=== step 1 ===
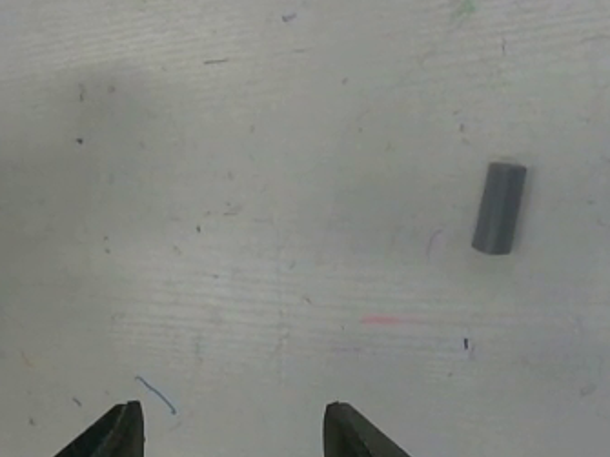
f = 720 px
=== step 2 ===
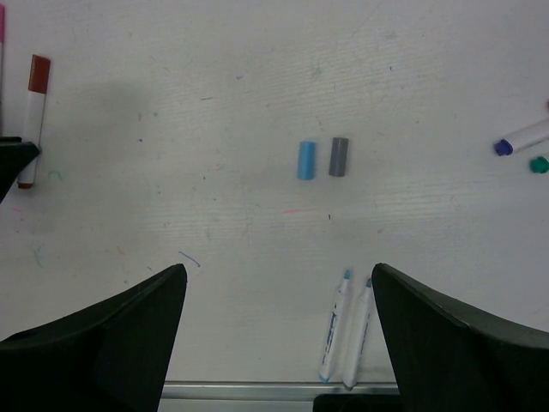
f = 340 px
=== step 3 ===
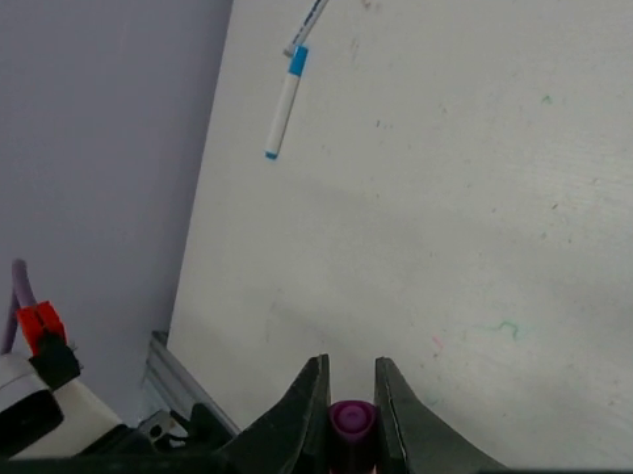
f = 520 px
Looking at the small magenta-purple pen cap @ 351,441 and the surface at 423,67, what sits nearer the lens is the small magenta-purple pen cap @ 351,441.
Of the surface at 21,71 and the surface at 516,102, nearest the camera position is the surface at 516,102.
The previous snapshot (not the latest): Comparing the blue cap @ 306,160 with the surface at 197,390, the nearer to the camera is the blue cap @ 306,160.
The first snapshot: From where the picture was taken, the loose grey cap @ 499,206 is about 24.8 centimetres away.
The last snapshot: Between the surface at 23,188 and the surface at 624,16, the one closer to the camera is the surface at 624,16.
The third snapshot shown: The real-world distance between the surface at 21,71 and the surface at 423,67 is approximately 49.5 centimetres.
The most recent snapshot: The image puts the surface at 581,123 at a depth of 29.8 centimetres.
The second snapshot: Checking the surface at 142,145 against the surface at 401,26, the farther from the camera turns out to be the surface at 142,145.
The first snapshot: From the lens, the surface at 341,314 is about 27.9 centimetres away.
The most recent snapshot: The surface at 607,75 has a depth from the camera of 28.9 centimetres.
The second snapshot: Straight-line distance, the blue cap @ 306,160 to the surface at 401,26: 11.9 centimetres.
